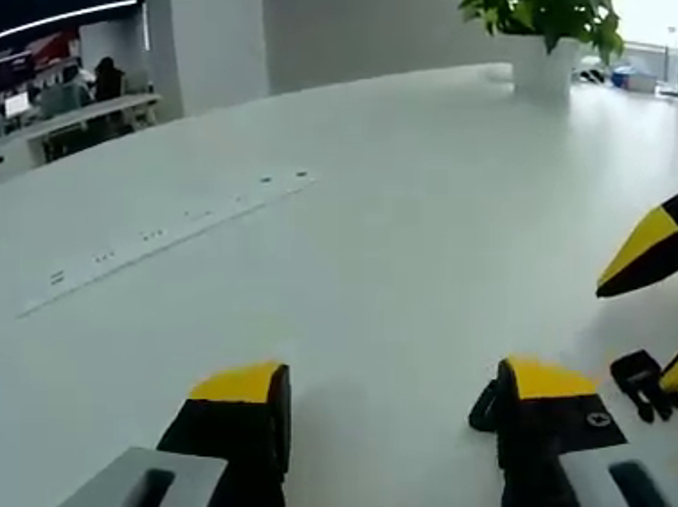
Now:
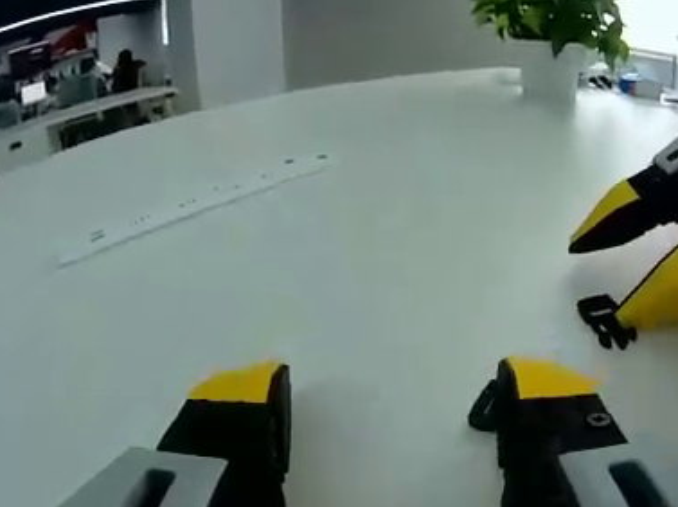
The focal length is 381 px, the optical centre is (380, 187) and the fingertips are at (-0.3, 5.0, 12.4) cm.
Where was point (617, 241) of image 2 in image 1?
[650, 280]
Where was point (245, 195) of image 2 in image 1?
[236, 214]
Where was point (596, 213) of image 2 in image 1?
[628, 248]
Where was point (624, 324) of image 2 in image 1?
[667, 390]
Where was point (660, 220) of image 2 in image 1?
out of view
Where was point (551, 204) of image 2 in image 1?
[544, 203]
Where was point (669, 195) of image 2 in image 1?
out of view
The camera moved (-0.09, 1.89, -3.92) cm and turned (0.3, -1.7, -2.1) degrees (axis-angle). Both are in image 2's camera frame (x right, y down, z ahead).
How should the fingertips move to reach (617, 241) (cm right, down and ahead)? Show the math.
Match in image 1: (650, 280)
Lens distortion: too large to triangulate
Depth by eye ≈ 18.0 cm
Right of the camera ≈ 13.2 cm
Down from the camera ≈ 3.0 cm
From the fingertips = (right, down, depth) − fingertips = (13.2, 3.0, 18.0) − (-0.3, 5.0, 12.4) = (13.5, -2.0, 5.6) cm
Between the fingers? no
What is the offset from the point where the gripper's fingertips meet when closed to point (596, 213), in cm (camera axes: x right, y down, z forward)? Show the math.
Match in image 1: (628, 248)
Lens distortion: too large to triangulate
Depth by eye ≈ 18.4 cm
Right of the camera ≈ 11.8 cm
Down from the camera ≈ 1.4 cm
From the fingertips = (right, down, depth) − fingertips = (11.8, 1.4, 18.4) − (-0.3, 5.0, 12.4) = (12.1, -3.6, 6.0) cm
Between the fingers? no
